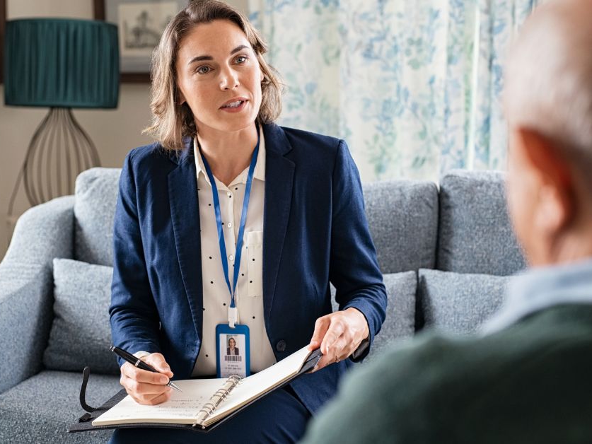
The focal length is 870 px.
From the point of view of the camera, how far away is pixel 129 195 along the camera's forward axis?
199 centimetres

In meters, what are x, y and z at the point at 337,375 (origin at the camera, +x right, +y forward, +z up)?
(0.09, 1.89, -0.33)

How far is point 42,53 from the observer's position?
3.28 m

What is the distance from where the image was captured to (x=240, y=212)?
1914 mm

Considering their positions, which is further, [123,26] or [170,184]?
[123,26]

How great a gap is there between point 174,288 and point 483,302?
2.78 ft

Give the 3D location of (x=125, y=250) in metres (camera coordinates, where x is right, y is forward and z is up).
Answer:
(-0.39, 1.97, -0.07)

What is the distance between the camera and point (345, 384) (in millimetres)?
588

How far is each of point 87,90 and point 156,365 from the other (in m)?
1.91

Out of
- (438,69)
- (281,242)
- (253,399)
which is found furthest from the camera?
(438,69)

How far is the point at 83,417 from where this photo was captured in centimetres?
169

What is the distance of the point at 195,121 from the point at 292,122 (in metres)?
1.43

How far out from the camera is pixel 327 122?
138 inches

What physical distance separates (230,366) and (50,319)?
0.86 m

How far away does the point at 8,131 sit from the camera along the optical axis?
151 inches

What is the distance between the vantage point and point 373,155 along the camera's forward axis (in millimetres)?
3401

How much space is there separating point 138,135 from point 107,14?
57cm

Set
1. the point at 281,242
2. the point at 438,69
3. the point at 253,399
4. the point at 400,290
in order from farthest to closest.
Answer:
the point at 438,69 → the point at 400,290 → the point at 281,242 → the point at 253,399

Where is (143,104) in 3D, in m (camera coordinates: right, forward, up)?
(-0.72, 4.07, 0.55)

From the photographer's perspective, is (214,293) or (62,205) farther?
(62,205)

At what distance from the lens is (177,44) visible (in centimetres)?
198

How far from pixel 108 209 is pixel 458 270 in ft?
3.40

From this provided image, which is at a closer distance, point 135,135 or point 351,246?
point 351,246
